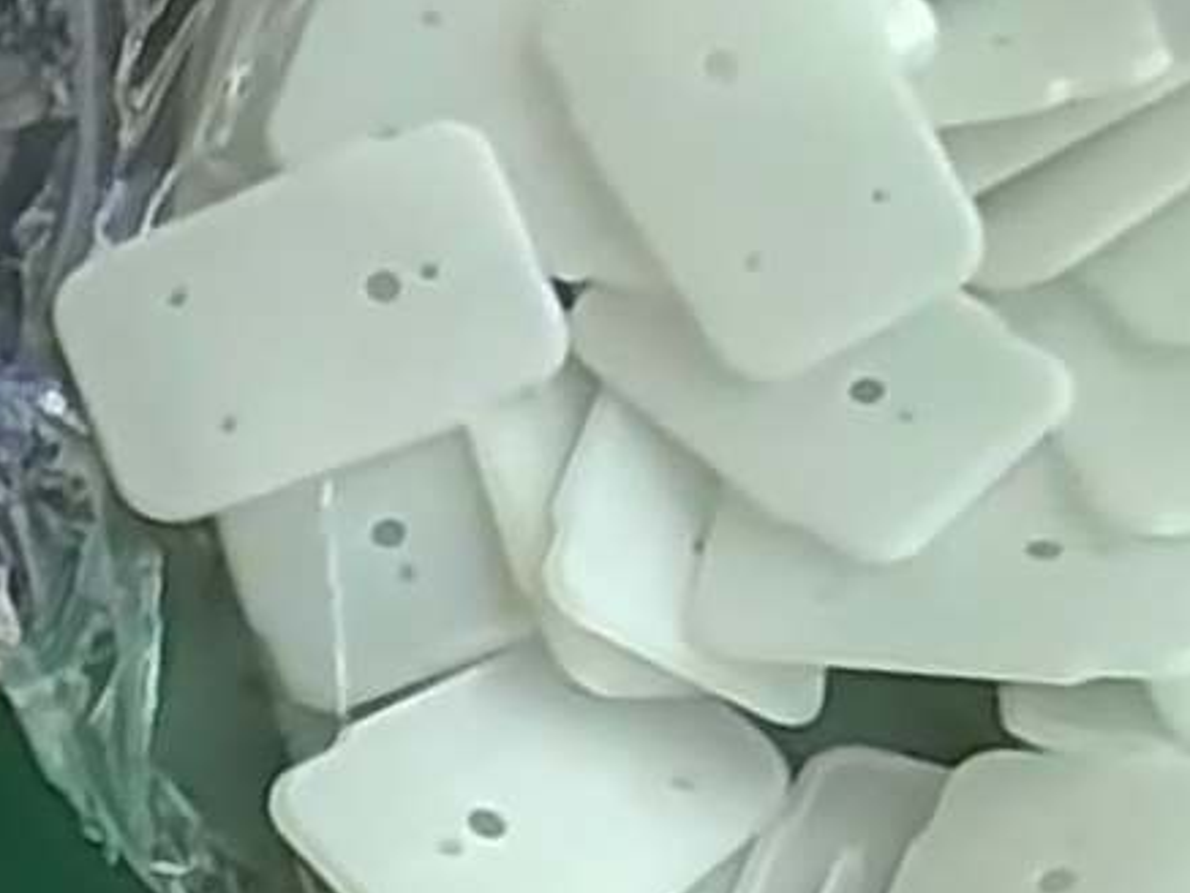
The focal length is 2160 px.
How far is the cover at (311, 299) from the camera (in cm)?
31.8
